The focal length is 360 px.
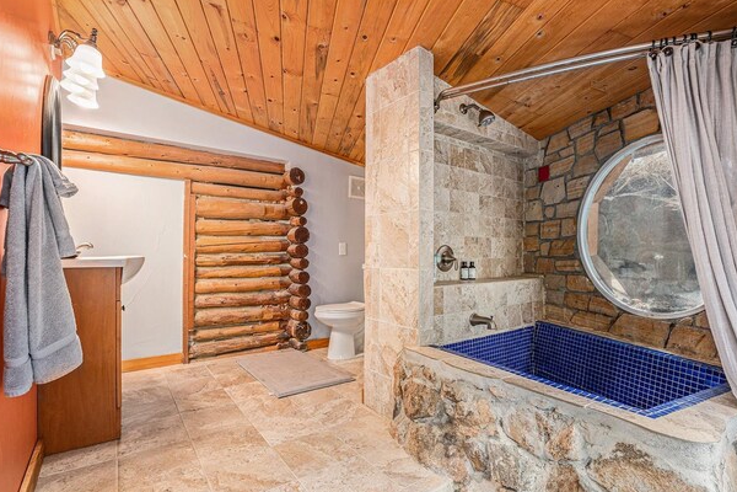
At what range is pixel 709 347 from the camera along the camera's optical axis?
6.60 feet

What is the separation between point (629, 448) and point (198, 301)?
11.5 feet

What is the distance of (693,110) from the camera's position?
1.43 meters

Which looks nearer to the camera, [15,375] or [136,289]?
[15,375]

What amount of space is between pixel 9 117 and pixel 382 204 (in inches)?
69.2

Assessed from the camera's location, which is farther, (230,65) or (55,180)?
(230,65)

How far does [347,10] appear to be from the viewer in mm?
1882

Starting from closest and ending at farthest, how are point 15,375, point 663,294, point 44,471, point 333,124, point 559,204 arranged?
1. point 15,375
2. point 44,471
3. point 663,294
4. point 559,204
5. point 333,124

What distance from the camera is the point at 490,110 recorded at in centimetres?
263

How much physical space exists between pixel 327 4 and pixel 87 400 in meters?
2.48

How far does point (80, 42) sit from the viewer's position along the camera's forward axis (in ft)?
7.35

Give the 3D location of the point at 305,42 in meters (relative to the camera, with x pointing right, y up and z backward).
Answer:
(-0.37, 1.20, -2.17)

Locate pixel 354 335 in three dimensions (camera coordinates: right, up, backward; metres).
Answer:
(-0.14, -0.92, -3.75)

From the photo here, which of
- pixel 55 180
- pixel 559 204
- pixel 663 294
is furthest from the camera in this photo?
pixel 559 204

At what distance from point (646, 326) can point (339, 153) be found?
127 inches

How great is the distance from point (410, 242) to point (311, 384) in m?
1.50

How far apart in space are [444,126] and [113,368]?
2464 millimetres

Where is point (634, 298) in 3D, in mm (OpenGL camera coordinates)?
(1808, -355, -2416)

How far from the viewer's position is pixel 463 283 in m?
2.42

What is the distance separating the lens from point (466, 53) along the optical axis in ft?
6.93

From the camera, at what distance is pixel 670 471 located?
1.08m

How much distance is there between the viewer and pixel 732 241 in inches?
51.6

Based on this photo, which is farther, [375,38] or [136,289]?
[136,289]
